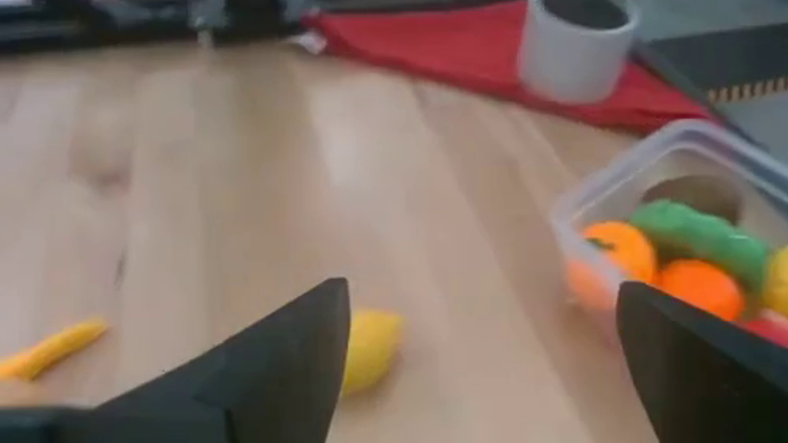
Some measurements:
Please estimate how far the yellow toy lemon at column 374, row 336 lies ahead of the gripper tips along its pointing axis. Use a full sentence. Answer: The fingertips would draw level with the yellow toy lemon at column 374, row 336 after a forward move of 13.9 cm.
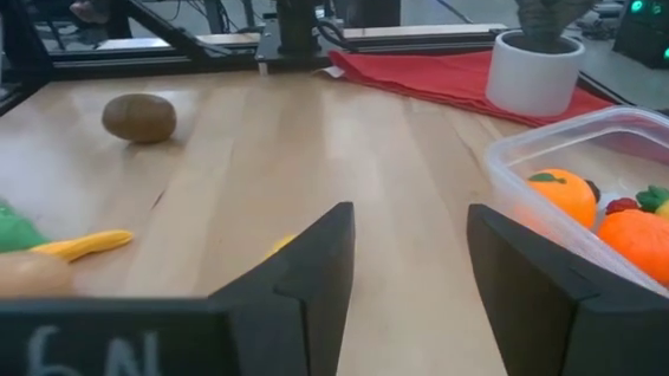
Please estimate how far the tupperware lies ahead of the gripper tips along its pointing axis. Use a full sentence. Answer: The fingertips would draw level with the tupperware after a forward move of 23.3 cm.
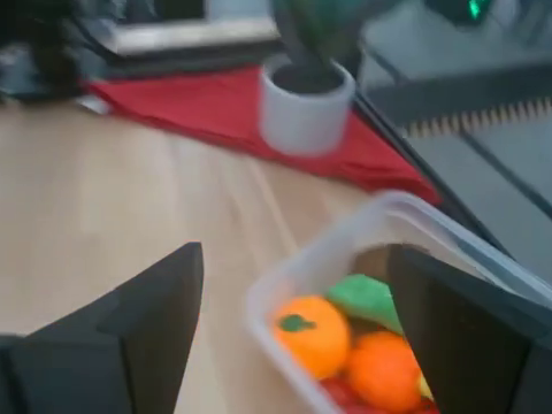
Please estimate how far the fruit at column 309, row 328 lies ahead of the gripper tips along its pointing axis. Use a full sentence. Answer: The fingertips would draw level with the fruit at column 309, row 328 after a forward move of 10.2 cm.
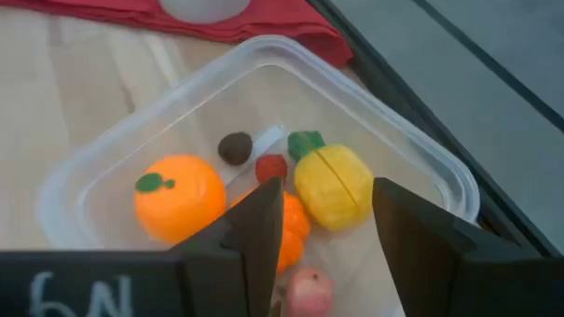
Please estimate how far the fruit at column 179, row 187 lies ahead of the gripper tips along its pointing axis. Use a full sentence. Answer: The fingertips would draw level with the fruit at column 179, row 187 after a forward move of 5.4 cm.
